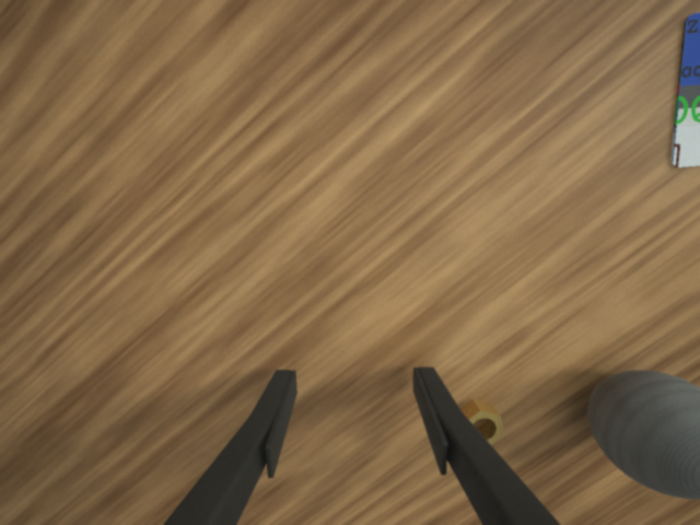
In the real scene, point column 461, row 16 and the ball seen at column 650, row 429 are separated by 160 mm, point to point.
Measured point to point, point column 30, row 257 and point column 646, row 356 are 269 mm apart.
The distance between the camera and the nut seen at column 485, row 410 comes out to 132 mm.
